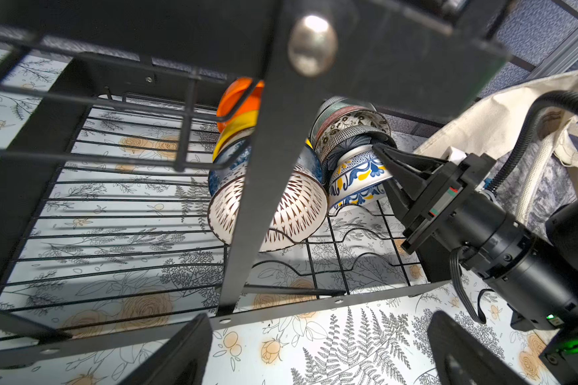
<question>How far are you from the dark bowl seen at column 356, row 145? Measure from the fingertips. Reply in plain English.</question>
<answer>I'd put it at 20.4 centimetres.</answer>
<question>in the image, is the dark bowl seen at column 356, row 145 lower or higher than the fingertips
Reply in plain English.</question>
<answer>In the image, the dark bowl seen at column 356, row 145 appears higher than the fingertips.</answer>
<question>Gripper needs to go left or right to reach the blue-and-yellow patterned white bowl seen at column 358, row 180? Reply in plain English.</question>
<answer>I'd say right.</answer>
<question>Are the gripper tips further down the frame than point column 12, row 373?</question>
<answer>No.</answer>
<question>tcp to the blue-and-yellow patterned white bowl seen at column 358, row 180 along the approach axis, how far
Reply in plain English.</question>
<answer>15.0 centimetres or so.</answer>
